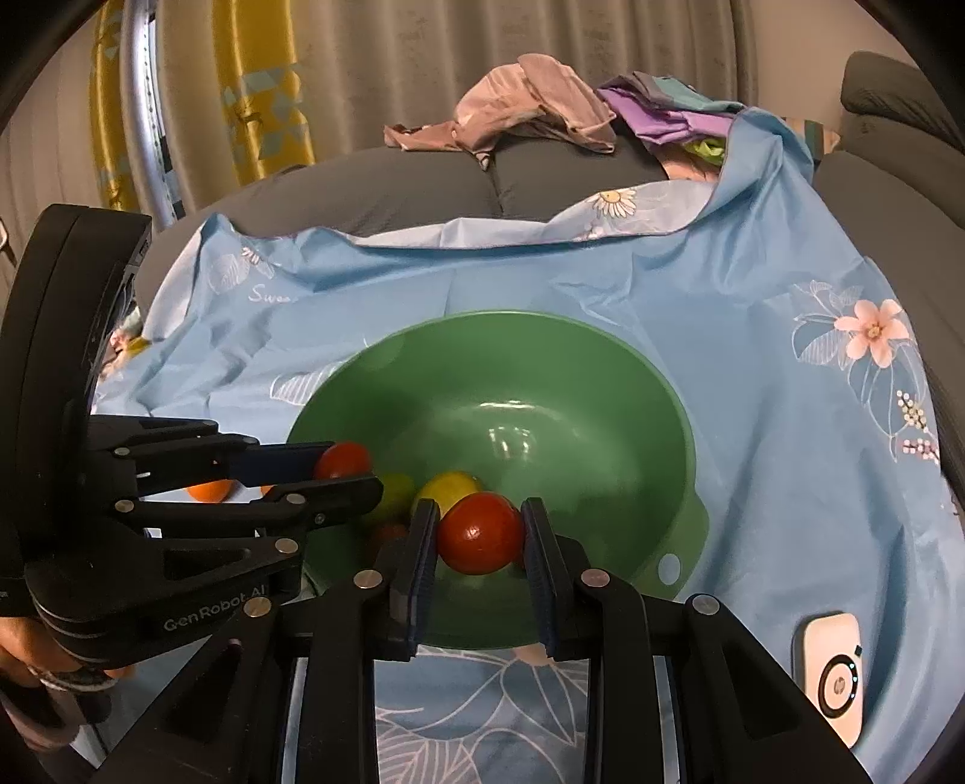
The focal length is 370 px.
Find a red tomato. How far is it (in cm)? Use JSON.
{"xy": [480, 534], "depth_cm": 10.4}
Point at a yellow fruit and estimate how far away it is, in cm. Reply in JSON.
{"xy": [447, 488], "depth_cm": 20.1}
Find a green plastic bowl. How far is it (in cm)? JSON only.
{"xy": [537, 404], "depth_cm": 26.3}
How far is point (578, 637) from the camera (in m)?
0.064
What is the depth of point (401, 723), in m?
0.133
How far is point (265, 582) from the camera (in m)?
0.079
